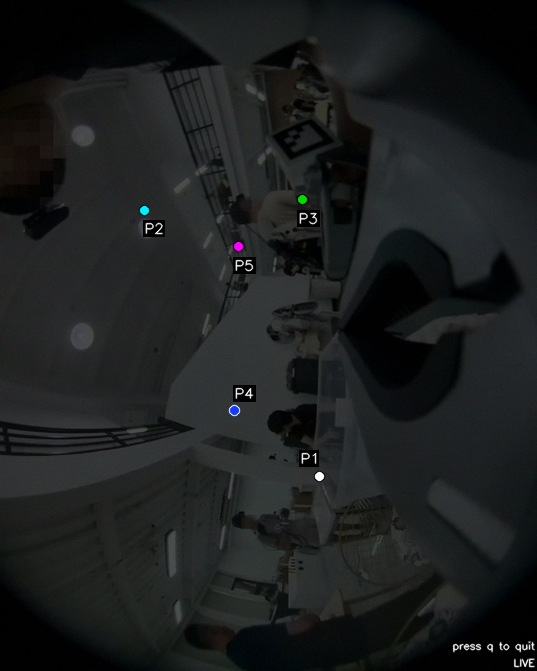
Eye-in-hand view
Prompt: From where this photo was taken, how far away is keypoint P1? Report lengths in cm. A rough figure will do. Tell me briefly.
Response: About 53 cm from the camera.

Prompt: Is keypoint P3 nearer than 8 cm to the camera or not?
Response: No

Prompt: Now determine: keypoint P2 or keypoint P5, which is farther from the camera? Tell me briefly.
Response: Probably keypoint P5.

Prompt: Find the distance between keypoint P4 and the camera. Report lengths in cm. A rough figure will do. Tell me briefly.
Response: About 299 cm from the camera.

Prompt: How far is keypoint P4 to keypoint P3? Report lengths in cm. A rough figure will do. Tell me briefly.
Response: approx 336 cm

